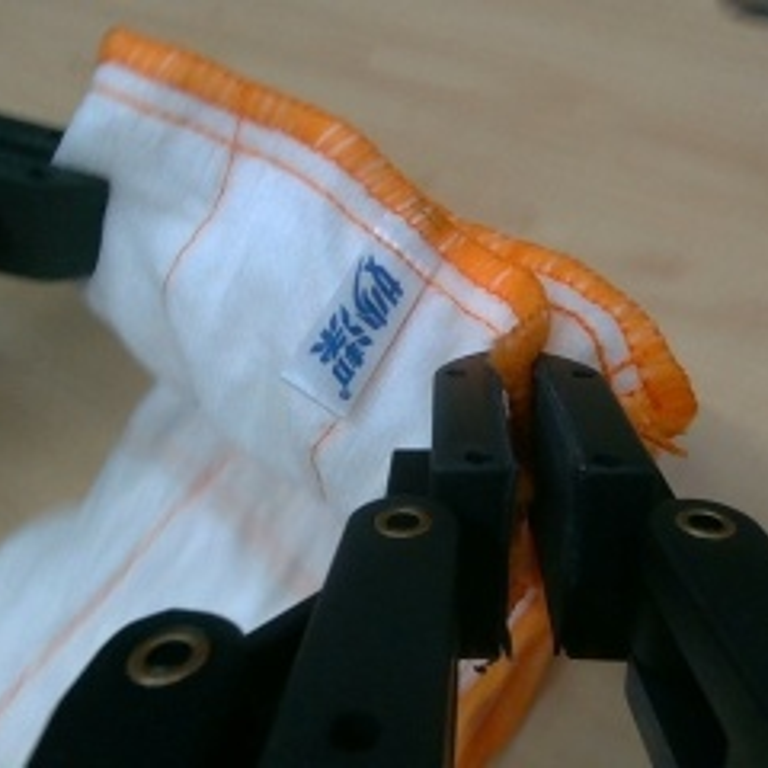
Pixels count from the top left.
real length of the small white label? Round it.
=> ~0.02 metres
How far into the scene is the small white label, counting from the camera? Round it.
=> ~0.10 metres
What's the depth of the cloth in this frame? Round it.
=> ~0.10 metres
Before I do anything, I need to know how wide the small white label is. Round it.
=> ~0.01 metres
